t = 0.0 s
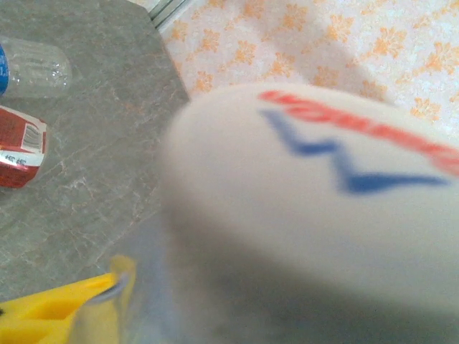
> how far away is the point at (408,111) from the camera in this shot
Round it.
Roughly 20 in.
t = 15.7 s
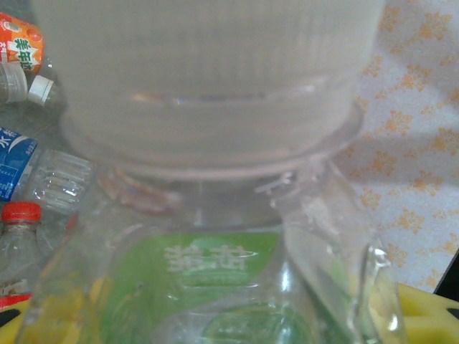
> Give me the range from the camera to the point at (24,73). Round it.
Roughly 12 in.
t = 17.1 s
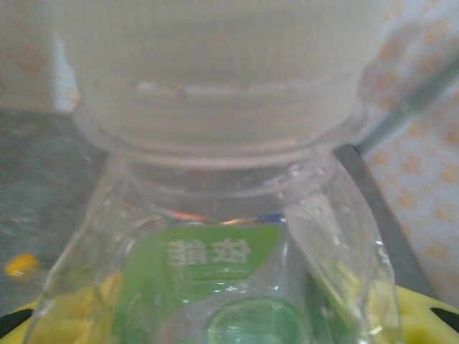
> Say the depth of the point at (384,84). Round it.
Roughly 26 in.
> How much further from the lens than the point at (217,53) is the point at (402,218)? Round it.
Roughly 21 in.
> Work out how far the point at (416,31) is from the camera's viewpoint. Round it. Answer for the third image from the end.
Roughly 19 in.
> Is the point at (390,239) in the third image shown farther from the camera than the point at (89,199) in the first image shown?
Yes.
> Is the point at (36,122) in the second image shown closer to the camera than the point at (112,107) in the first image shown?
Yes.
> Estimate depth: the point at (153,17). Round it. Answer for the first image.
Roughly 27 in.
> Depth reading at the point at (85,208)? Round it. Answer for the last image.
Roughly 18 in.
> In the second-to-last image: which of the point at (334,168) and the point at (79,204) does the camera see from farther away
The point at (334,168).
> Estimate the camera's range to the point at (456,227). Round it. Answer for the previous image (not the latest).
Roughly 22 in.
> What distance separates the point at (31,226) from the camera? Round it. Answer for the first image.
Roughly 12 in.
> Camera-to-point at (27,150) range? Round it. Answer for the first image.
Roughly 10 in.
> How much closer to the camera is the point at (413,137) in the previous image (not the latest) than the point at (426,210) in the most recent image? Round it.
5 in.
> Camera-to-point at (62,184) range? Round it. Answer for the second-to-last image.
Roughly 11 in.
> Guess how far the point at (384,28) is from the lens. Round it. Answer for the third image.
Roughly 21 in.
